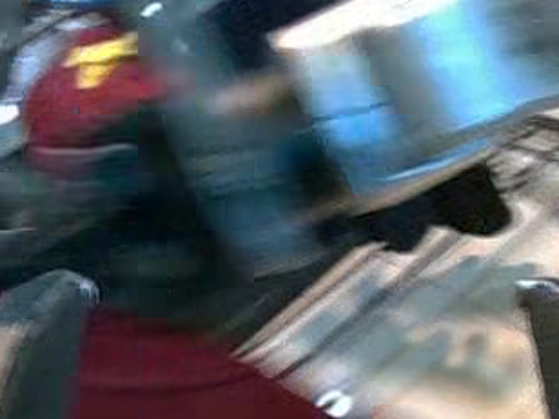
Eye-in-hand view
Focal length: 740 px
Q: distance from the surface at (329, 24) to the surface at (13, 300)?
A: Approximately 5.7 inches
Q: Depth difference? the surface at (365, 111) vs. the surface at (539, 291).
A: Approximately 3.9 inches
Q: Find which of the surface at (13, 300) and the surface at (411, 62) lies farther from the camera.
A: The surface at (411, 62)
